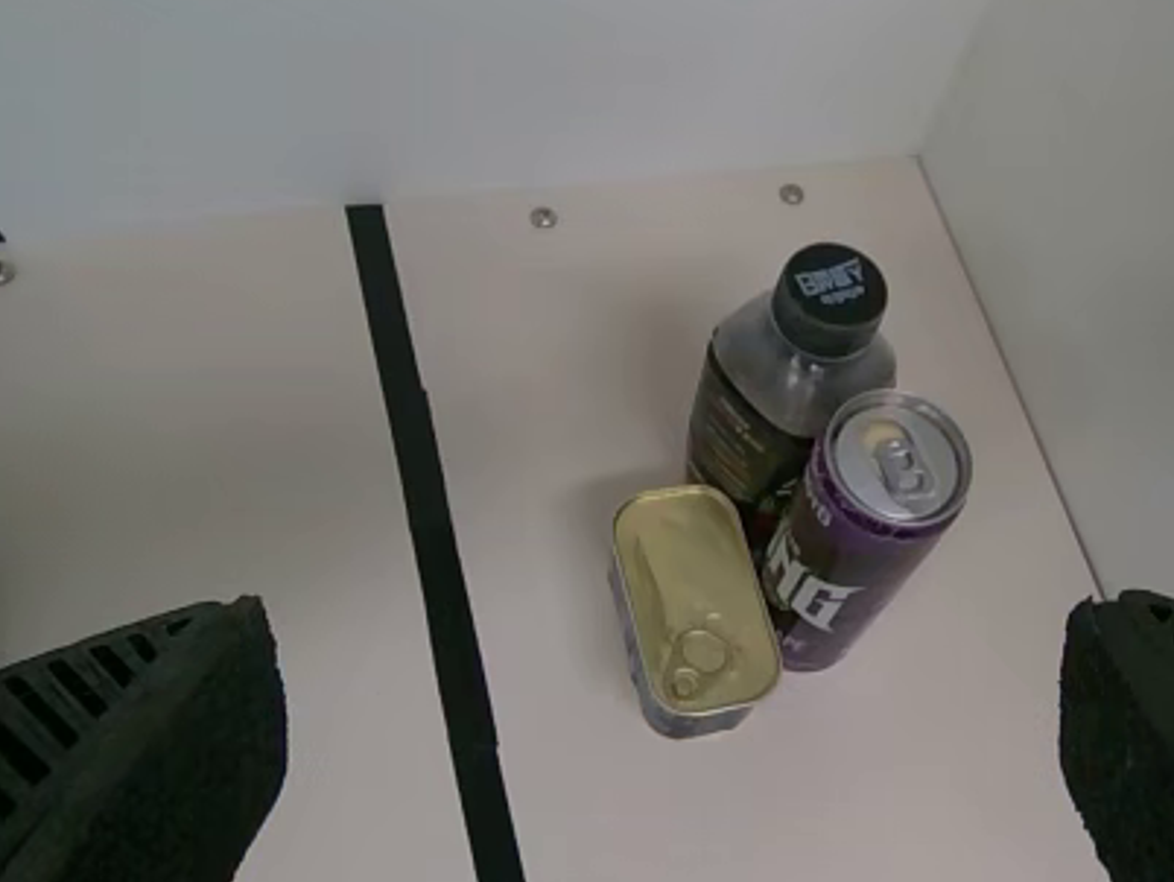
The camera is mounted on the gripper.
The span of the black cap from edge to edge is 39 mm.
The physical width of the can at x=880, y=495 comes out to 50 mm.
